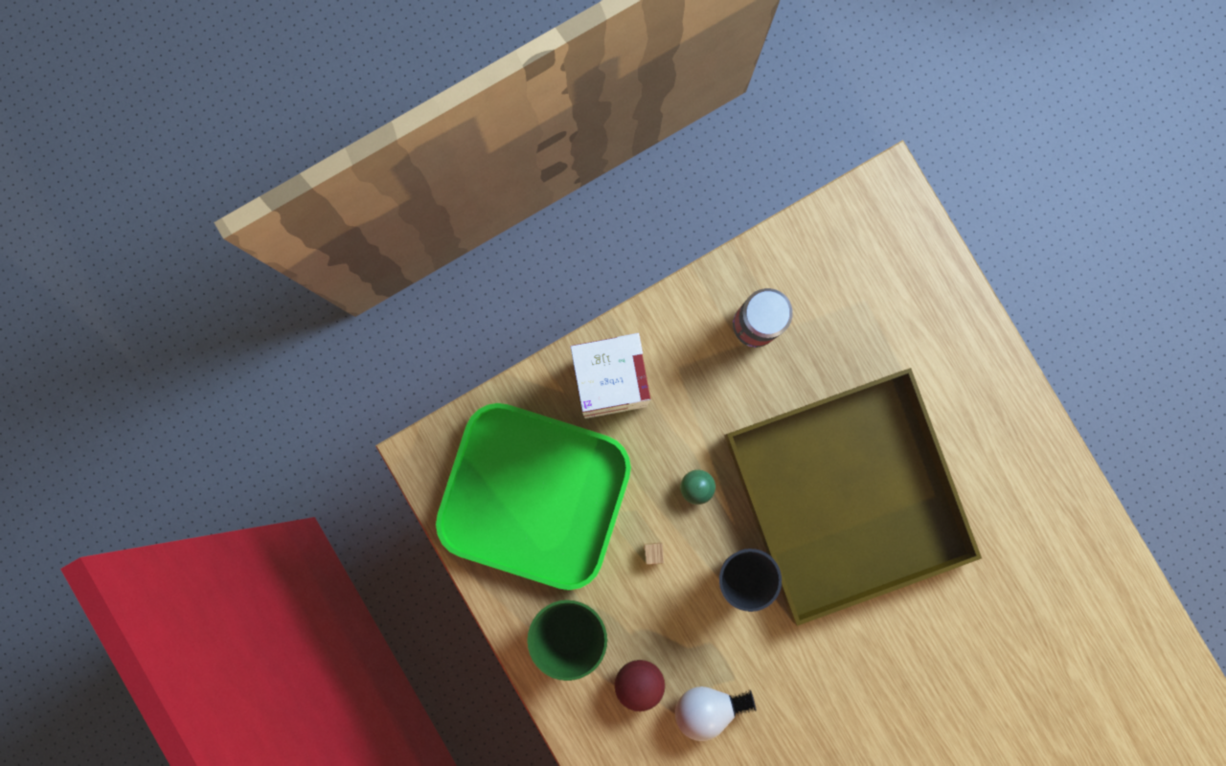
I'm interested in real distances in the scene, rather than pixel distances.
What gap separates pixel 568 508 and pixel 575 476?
0.038 m

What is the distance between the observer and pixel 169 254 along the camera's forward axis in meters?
2.355

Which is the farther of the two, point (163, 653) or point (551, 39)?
point (551, 39)

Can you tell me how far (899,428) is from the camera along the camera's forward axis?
5.524 feet

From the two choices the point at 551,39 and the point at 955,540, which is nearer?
the point at 551,39

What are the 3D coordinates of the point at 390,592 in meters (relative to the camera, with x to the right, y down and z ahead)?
(-0.352, 0.331, 2.326)

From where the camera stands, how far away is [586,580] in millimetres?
1648

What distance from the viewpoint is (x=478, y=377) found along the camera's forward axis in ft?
7.696

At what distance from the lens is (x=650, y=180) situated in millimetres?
2365

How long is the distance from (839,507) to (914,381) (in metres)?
0.167

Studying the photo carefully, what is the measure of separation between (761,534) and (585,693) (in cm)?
26.9

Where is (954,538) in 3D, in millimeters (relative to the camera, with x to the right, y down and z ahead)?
(389, 177, 1677)

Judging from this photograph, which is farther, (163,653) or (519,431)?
(519,431)

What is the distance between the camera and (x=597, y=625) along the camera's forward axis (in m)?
1.622

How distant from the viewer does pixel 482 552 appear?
1674 millimetres

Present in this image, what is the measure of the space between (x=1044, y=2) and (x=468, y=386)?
1.118 metres

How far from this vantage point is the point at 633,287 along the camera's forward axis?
235.5cm
